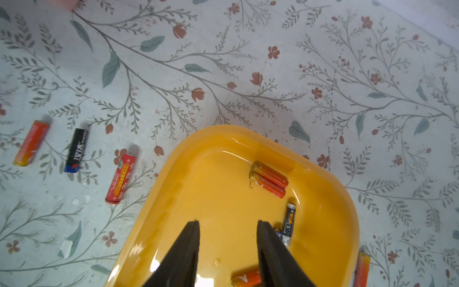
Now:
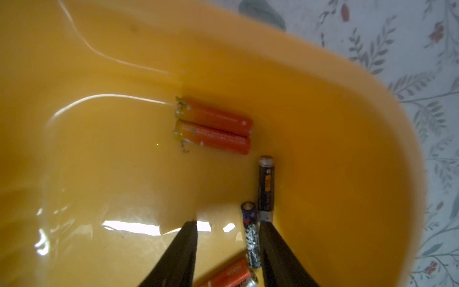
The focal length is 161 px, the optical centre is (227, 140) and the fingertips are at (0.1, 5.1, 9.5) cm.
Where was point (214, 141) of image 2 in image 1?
[268, 186]
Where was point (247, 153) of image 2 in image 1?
[282, 197]
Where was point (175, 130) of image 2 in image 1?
[251, 175]
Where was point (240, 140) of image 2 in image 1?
[280, 189]
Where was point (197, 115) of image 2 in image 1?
[263, 171]
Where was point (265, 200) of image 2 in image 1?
[287, 229]
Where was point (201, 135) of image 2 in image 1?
[262, 181]
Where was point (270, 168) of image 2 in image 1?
[293, 209]
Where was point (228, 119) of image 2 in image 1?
[277, 177]
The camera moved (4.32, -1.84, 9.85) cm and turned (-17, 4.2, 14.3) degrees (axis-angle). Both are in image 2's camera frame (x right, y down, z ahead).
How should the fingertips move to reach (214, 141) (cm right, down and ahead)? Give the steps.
In image 1: (268, 186)
Lens distortion: small
With the camera's turn undone = (268, 186) rotated by (17, -4.2, -14.3) degrees = (258, 128)
Disparity in x = 258 - 214 = 44 px
Pixels from centre = 258 - 227 = 31 px
Depth = (focal length * move right - pixels from centre * move ahead) / disparity = (161 * 4.32 - 31 * 9.85) / 44 = (695.52 - 305.35) / 44 = 390.17 / 44 = 8.9 cm
Right of the camera = (x - centre x) * depth / focal length = (214 - 227) * 8.9 / 161 = -0.7 cm
Down from the camera = (y - centre y) * depth / focal length = (141 - 140) * 8.9 / 161 = 0.1 cm
From the fingertips = (right, down, depth) - fingertips = (-0.7, 0.1, 8.9) - (0.1, 5.1, 9.5) = (-0.8, -5.0, -0.6) cm
Is that point where the fingertips would close? no
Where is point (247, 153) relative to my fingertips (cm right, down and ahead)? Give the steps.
In image 1: (282, 197)
Lens distortion: small, but non-square pixels can throw off triangulation
Depth by eye ~ 9.6 cm
Right of the camera = (x - centre x) * depth / focal length = (247 - 227) * 9.6 / 161 = 1.2 cm
Down from the camera = (y - centre y) * depth / focal length = (153 - 140) * 9.6 / 161 = 0.8 cm
From the fingertips = (right, down, depth) - fingertips = (1.2, 0.8, 9.6) - (0.1, 5.1, 9.5) = (1.1, -4.3, 0.1) cm
Is that point where the fingertips would close? no
